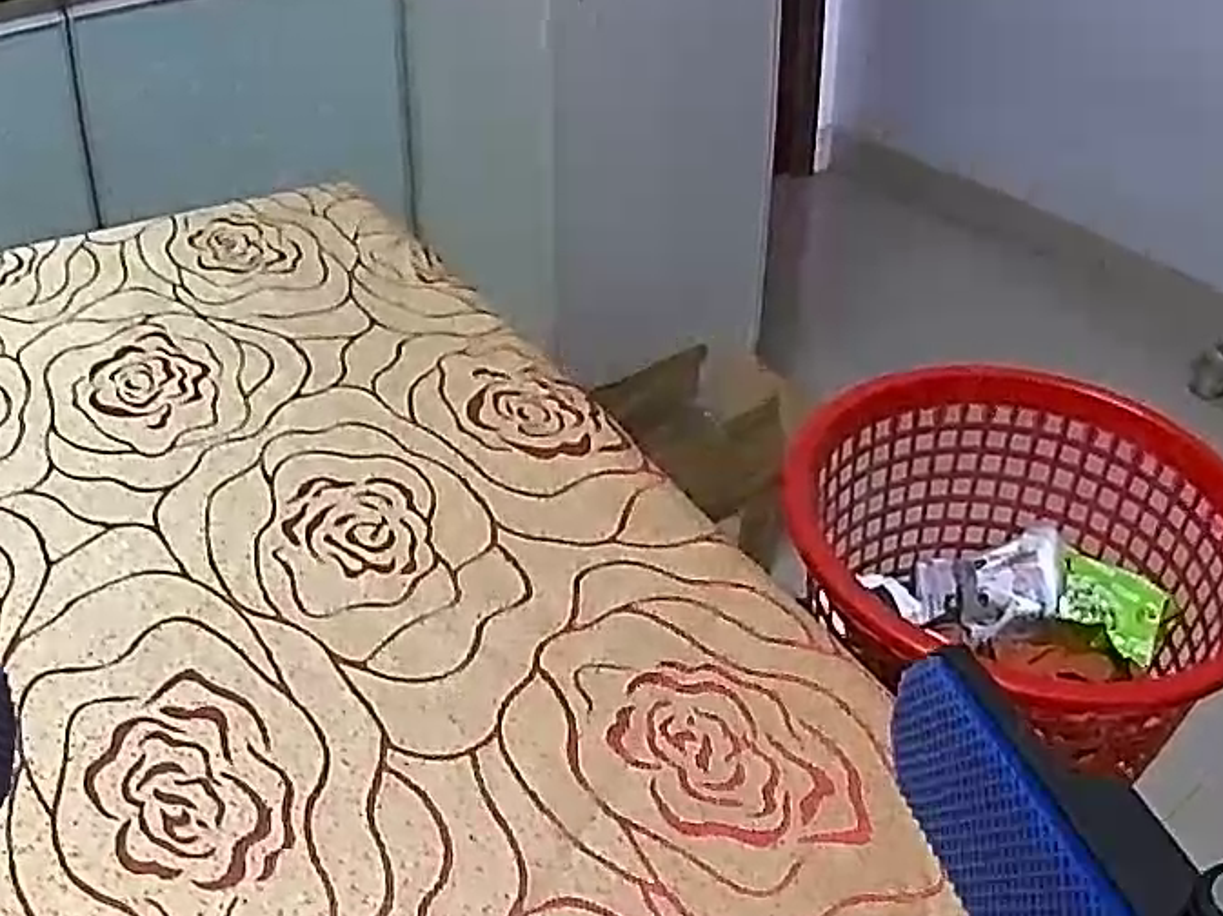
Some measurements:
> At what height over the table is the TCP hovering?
14.4 centimeters
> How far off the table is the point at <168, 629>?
0.0 centimeters
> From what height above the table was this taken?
23.9 centimeters
